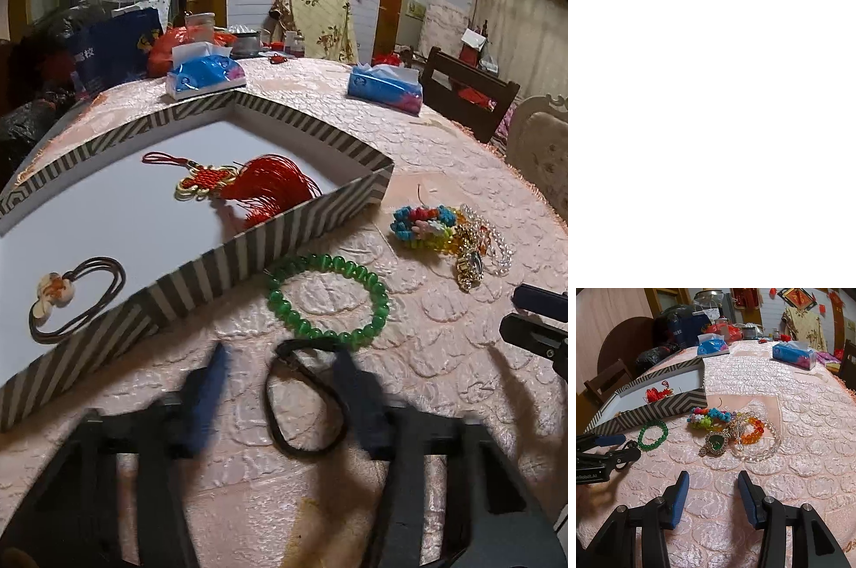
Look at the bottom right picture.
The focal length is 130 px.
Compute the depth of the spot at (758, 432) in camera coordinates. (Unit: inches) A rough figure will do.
6 in

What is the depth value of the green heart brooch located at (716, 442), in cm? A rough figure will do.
15 cm

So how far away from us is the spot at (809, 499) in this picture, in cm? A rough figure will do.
9 cm

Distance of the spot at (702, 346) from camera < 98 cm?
Yes

